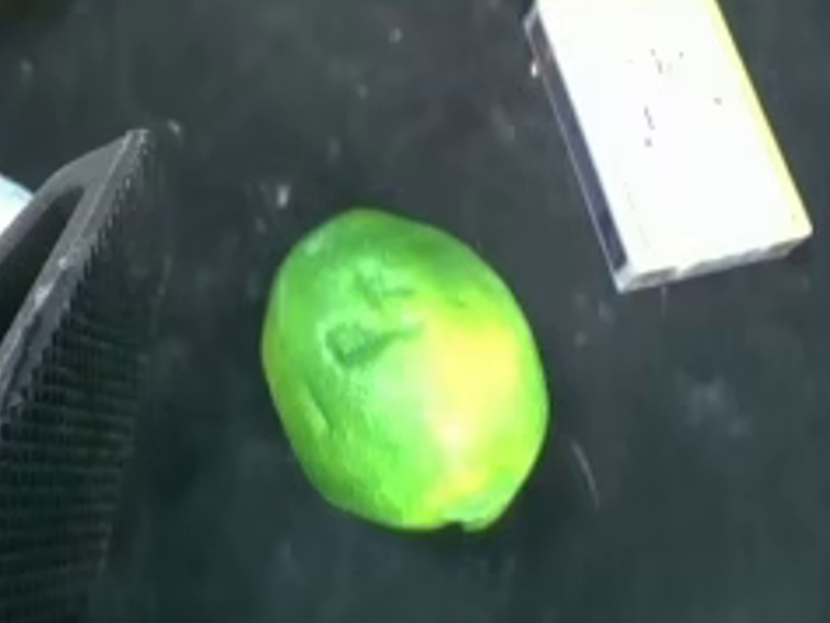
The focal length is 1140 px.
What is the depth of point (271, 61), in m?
0.344
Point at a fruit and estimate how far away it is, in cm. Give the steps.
Position in the image: (400, 372)
Endpoints: (404, 218), (404, 530)
Size in pixels = 530 - 218 = 312 px
True size ≈ 7.3 cm
Depth = focal length * true size / size in pixels = 1140 * 7.3 / 312 = 26.7 cm
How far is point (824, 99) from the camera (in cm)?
39.5
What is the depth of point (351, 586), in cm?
28.7
